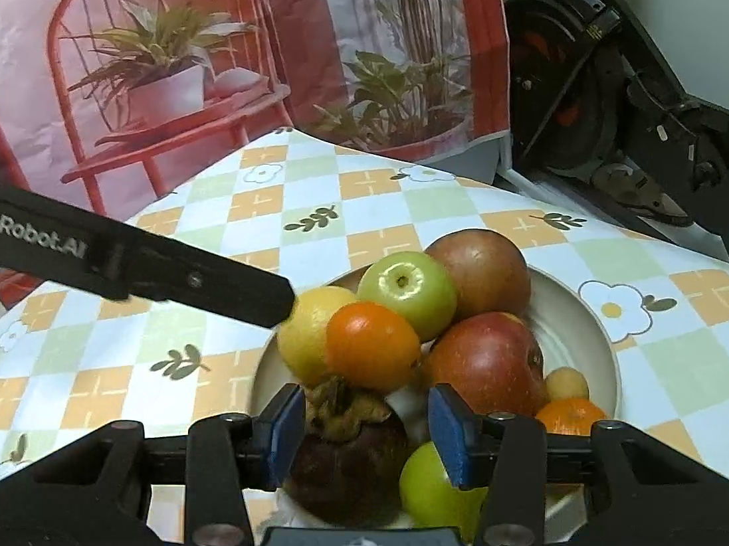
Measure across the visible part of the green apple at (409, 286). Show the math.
Real size ≈ 4.4 cm
Edges: (375, 263), (452, 316)
Size in pixels = √((452 − 375)² + (316 − 263)²) = 93 px
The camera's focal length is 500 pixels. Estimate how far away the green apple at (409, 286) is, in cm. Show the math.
Depth = focal length × real size / size in pixels = 500 × 4.4 / 93 = 23.7 cm
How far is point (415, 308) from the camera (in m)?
0.221
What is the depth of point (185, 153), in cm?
86.4
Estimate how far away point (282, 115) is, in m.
0.903
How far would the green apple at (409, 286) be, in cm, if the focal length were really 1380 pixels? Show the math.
Depth = focal length × real size / size in pixels = 1380 × 4.4 / 93 = 65.3 cm
